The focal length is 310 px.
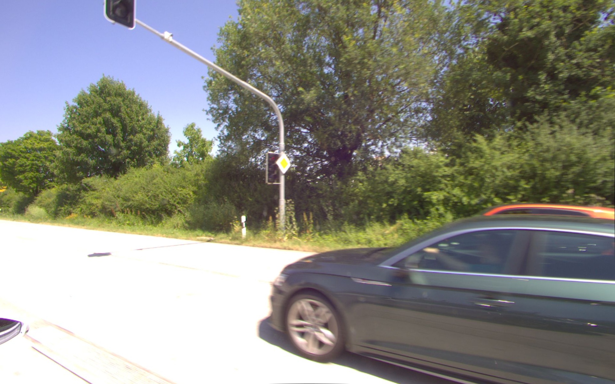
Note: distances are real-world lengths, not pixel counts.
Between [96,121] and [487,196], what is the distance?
32451 mm

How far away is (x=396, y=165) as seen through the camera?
13671 millimetres

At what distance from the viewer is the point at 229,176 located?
2084 cm

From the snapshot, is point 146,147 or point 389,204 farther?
point 146,147

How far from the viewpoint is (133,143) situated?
104 feet

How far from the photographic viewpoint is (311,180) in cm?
1792

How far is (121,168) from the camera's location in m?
30.7

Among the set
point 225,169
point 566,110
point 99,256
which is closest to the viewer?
point 99,256

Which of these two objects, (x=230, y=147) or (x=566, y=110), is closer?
(x=566, y=110)

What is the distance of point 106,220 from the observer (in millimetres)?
23793

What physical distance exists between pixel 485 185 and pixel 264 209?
1022cm

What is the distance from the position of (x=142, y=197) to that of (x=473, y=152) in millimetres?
19852

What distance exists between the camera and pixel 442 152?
13.9m

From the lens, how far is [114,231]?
55.7ft

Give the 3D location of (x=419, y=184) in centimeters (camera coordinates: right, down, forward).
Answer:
(429, -48, 1211)

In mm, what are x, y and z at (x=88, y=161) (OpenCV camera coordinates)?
(-20588, -3312, 29461)

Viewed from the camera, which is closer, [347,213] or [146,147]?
[347,213]

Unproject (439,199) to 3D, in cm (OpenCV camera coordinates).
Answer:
(486, 7, 1162)

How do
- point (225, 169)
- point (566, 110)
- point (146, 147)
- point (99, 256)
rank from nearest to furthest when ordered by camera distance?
point (99, 256) → point (566, 110) → point (225, 169) → point (146, 147)

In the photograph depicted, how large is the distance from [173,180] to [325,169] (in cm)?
1034

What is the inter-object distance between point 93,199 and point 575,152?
31429mm

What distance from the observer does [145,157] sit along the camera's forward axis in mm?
31748

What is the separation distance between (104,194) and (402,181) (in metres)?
24.0
